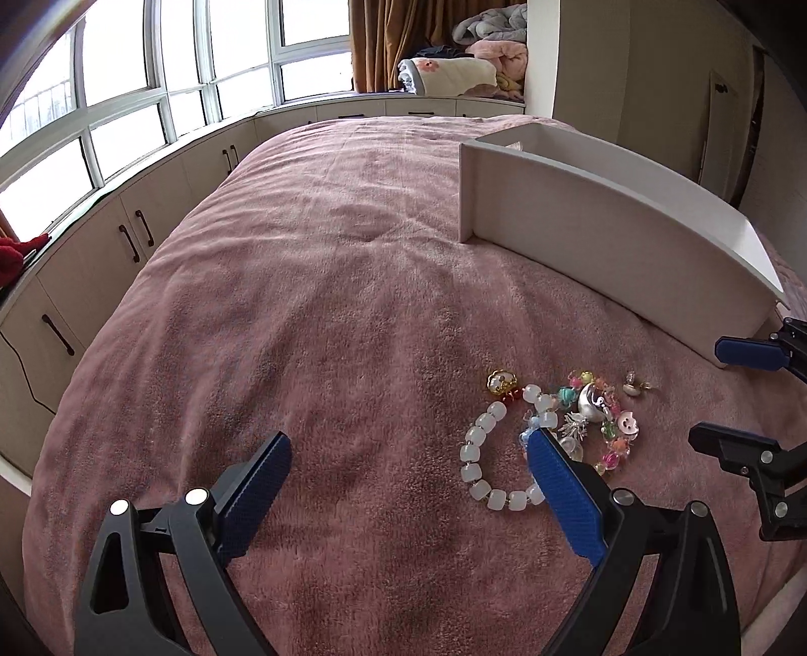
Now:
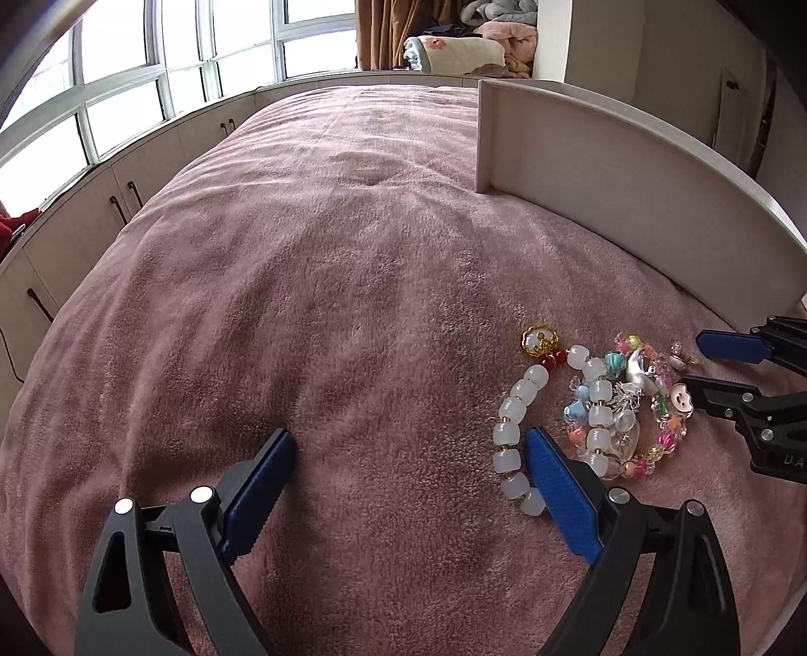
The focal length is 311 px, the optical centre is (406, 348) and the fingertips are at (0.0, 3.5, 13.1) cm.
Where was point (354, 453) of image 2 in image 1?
[362, 468]
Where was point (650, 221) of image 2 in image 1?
[613, 265]
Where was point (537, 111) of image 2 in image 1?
[514, 171]
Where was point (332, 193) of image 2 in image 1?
[335, 251]
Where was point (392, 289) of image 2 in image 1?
[386, 345]
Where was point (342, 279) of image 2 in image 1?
[347, 336]
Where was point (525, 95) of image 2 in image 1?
[503, 157]
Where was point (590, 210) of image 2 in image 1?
[561, 256]
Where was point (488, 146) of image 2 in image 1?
[470, 203]
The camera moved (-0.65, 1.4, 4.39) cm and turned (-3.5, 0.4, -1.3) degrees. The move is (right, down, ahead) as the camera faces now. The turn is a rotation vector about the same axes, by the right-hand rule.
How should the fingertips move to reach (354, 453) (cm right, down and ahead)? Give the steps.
Same point in image 1: (362, 468)
Lens distortion: small
With the camera's turn undone = (362, 468) rotated by (3.5, -0.4, 1.3) degrees = (358, 446)
Parallax in y = 446 - 453 = -7 px, too small to triangulate
Depth ≈ 10.3 cm
Right of the camera ≈ -1.8 cm
Down from the camera ≈ 3.7 cm
From the fingertips = (right, down, depth) - fingertips = (-1.8, 3.7, 10.3) - (0.0, 3.5, 13.1) = (-1.8, 0.2, -2.8) cm
Between the fingers? maybe
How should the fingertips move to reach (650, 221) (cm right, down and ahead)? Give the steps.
Same point in image 1: (613, 265)
Lens distortion: too large to triangulate
Depth ≈ 15.2 cm
Right of the camera ≈ 17.0 cm
Down from the camera ≈ -8.8 cm
From the fingertips = (right, down, depth) - fingertips = (17.0, -8.8, 15.2) - (0.0, 3.5, 13.1) = (17.0, -12.3, 2.1) cm
Between the fingers? no
